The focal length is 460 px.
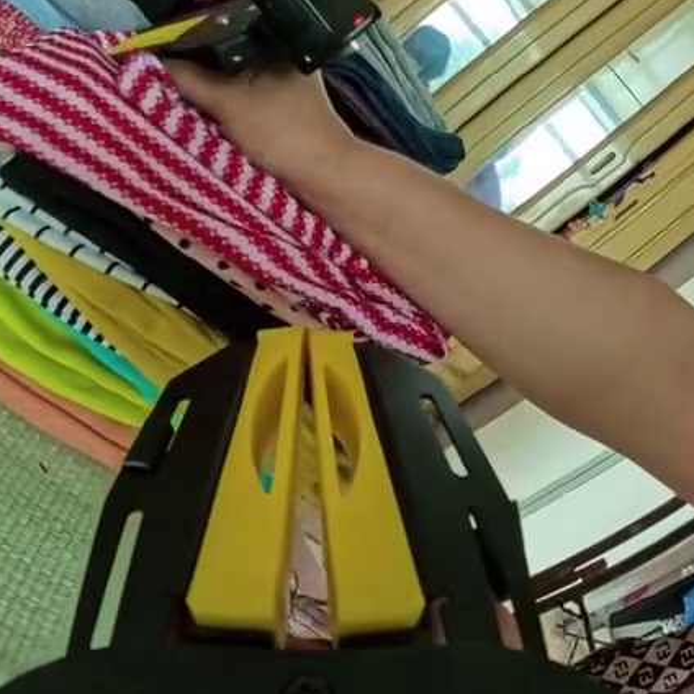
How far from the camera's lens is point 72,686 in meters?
0.042

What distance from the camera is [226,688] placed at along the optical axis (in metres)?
0.046

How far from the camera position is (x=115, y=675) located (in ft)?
0.148

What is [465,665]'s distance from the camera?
51mm

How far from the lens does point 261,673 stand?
0.049 meters

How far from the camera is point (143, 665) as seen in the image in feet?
0.154
